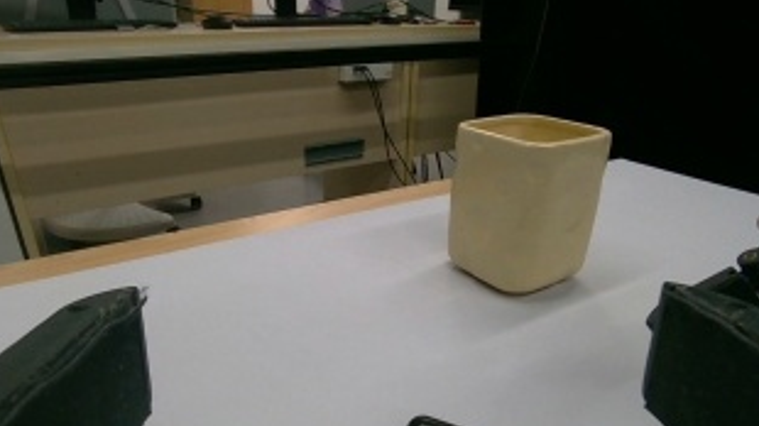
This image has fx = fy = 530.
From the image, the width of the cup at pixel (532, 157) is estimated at 9.9 cm.
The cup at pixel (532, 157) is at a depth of 32.8 cm.
